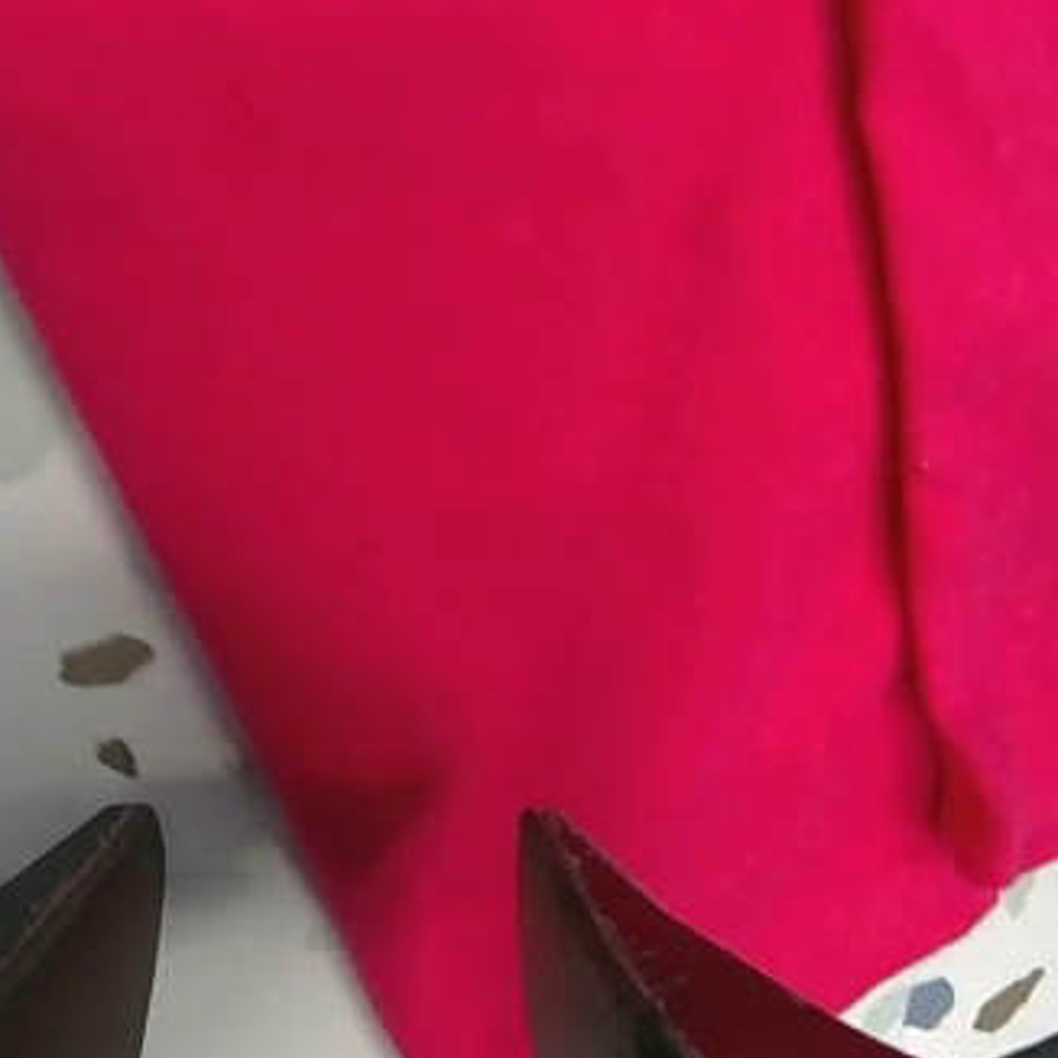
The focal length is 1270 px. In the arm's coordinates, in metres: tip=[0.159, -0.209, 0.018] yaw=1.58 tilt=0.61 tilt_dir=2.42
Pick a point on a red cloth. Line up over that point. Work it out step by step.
Red cloth: pixel (725, 345)
Going straight down, the gripper lands at: (301, 791)
Offset right in the image ≈ 0.058 m
Offset up in the image ≈ 0.050 m
Image right, in the arm's axes = (cos(yaw), sin(yaw)) = (cos(1.58), sin(1.58)) = (-0.009, 1.000)
Image up, in the arm's axes = (-sin(yaw), cos(yaw)) = (-1.000, -0.009)
Move = offset right × image right + offset up × image up = 0.058 × (-0.009, 1.000) + 0.050 × (-1.000, -0.009) = (-0.051, 0.058) m
Goal = tip + move = (0.159, -0.209) + (-0.051, 0.058) = (0.108, -0.151) m
Length of the move = √((-0.051)² + 0.058²) = 0.077 m
Lined up to begin with (within 0.02 m)? 0.077 ≥ 0.02, so no
